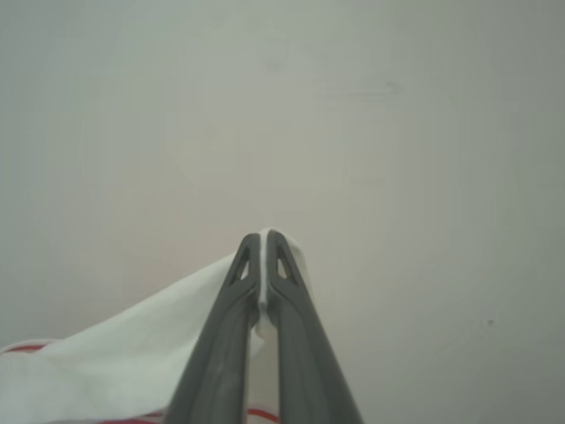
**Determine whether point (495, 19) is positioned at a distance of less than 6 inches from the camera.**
No.

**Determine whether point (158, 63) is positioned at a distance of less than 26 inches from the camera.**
Yes.

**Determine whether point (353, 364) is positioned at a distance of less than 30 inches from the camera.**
Yes.

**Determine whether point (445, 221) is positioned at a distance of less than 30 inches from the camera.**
Yes.

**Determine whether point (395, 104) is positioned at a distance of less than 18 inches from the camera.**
Yes.

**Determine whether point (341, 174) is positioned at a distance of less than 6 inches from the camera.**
No.

